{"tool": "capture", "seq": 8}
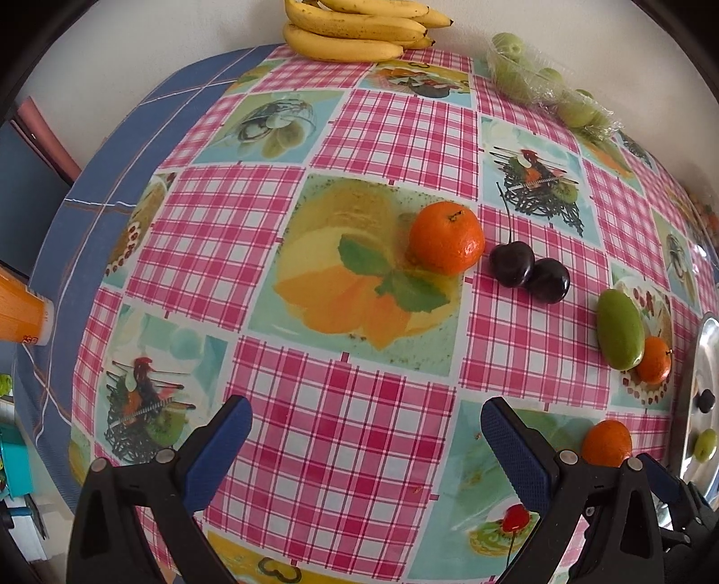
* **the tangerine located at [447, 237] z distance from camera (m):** 0.126
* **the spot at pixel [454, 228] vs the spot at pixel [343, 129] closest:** spot at pixel [454, 228]
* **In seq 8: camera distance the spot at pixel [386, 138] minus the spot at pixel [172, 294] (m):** 0.031
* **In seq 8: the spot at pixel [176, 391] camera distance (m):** 0.136
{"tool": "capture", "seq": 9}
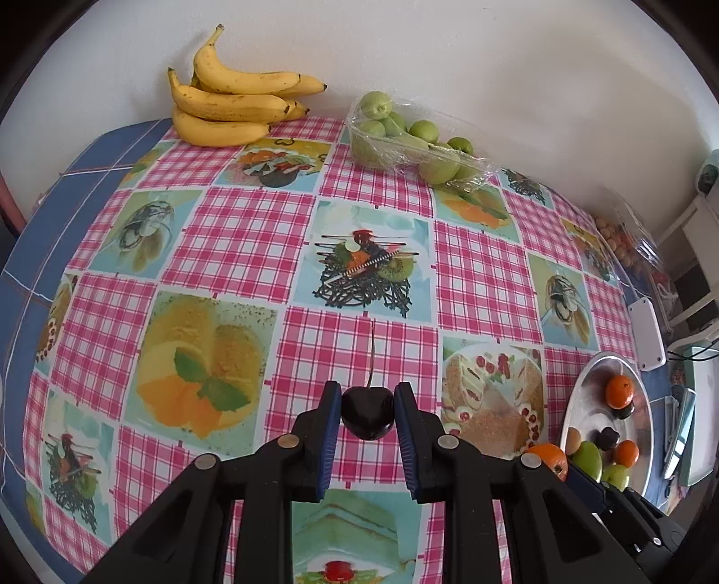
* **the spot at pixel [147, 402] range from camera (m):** 0.154
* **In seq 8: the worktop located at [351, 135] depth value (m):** 0.185
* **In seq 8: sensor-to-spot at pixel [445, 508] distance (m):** 0.118
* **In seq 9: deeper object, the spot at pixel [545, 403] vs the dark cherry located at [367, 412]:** spot at pixel [545, 403]
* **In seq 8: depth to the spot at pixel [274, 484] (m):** 0.122
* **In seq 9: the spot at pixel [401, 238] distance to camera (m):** 0.256
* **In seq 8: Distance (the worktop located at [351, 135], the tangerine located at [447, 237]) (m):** 0.132
